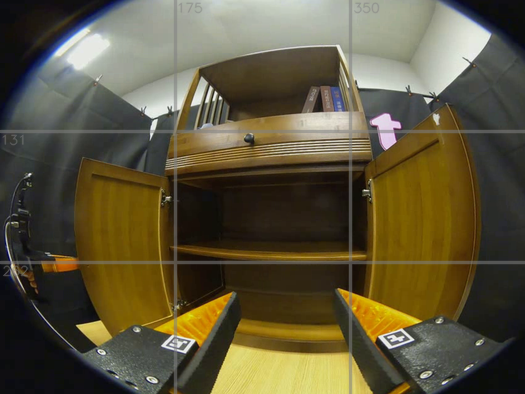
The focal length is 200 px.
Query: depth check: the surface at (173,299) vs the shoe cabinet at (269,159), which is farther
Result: the surface at (173,299)
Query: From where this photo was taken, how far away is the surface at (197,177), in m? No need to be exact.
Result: about 0.54m
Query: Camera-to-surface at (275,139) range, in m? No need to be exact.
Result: about 0.46m
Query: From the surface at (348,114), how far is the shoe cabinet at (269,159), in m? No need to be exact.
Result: about 0.24m
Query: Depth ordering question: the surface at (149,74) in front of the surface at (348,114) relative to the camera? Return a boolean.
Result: false
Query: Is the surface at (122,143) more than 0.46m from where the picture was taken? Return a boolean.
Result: true
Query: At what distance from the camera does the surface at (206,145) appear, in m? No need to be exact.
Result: about 0.52m
